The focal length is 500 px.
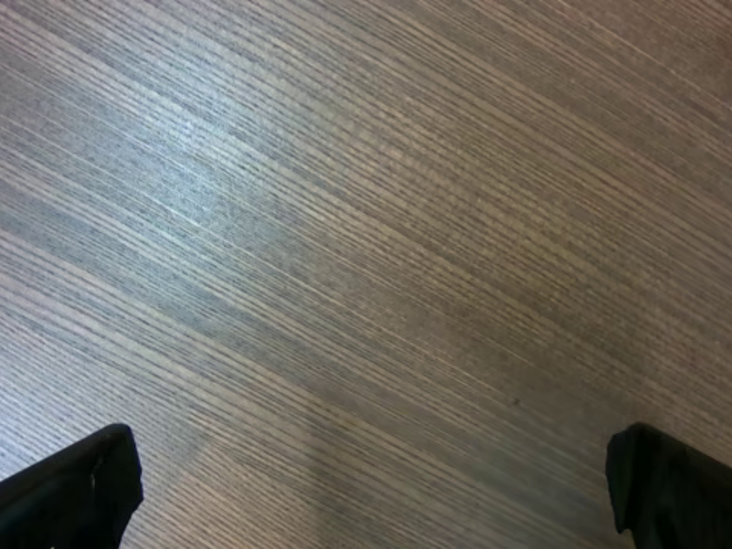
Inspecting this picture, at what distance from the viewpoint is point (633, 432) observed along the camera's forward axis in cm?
9.0

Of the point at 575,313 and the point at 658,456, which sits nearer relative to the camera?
the point at 658,456

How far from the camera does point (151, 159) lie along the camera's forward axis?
0.190 m

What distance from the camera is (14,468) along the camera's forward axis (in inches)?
7.42

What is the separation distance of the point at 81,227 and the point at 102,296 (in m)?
0.027

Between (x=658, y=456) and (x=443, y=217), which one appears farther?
(x=443, y=217)

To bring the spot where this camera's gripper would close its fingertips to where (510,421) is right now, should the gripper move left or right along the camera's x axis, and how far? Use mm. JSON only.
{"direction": "right", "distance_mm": 54}

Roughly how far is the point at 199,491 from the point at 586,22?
237 millimetres

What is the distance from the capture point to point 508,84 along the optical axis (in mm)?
191

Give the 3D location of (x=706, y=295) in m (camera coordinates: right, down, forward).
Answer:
(0.136, 0.008, 0.191)

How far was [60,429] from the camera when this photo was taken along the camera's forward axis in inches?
7.46

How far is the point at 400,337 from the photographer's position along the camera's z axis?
7.52 inches

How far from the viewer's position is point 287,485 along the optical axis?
19.0cm

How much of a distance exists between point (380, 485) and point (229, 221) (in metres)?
0.117

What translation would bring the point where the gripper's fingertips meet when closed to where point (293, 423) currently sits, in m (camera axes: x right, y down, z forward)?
(-0.030, 0.023, 0.095)

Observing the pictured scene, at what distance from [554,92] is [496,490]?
0.158 meters

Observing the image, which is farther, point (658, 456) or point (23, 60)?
point (23, 60)

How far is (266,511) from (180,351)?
70 millimetres

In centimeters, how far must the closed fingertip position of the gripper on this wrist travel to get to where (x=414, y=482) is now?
10.8

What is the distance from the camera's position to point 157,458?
0.623 ft

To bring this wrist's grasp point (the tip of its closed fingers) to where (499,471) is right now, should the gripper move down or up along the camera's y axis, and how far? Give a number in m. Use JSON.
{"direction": "down", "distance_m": 0.043}

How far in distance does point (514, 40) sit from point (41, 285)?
0.204 meters

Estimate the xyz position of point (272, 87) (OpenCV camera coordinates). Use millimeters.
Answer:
(-36, -71, 191)

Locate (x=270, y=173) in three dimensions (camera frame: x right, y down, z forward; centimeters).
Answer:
(-3.6, -3.9, 19.1)

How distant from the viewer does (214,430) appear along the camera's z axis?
0.624 ft
